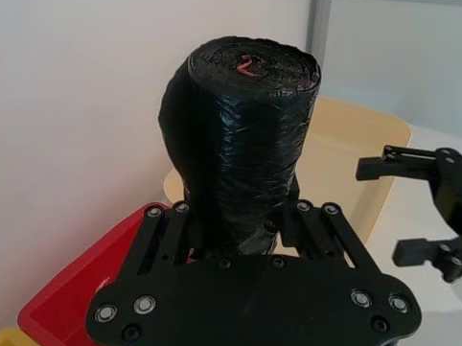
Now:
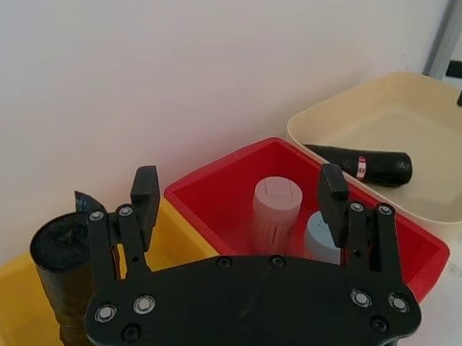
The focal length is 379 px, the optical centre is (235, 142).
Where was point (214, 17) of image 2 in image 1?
[34, 92]
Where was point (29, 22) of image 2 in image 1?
out of view
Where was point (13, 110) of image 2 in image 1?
out of view
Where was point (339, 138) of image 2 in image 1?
hidden
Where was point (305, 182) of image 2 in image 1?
hidden
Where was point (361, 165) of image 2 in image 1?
hidden
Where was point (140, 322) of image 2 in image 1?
on the gripper
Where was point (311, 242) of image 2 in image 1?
hidden
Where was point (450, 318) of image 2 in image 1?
out of view
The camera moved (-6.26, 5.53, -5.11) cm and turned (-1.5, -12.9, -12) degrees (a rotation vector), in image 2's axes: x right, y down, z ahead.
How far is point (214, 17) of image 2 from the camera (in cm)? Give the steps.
Match in image 1: (34, 92)
Lens distortion: small
With the camera's turn undone = (34, 92) rotated by (1.5, 12.9, 12) degrees = (146, 57)
Parallax in x = 146 - 214 = -68 px
Pixels from centre = 146 - 235 = -89 px
Depth = (focal length * move right - pixels from centre * move ahead) / parallax = (379 * (-6.26) - (-89) * (-5.11)) / (-68) = (-2372.54 - 454.79) / (-68) = -2827.33 / (-68) = 41.6 cm
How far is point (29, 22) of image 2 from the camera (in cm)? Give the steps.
Match in image 1: out of view, so can't triangulate
Estimated depth ≈ 28.6 cm
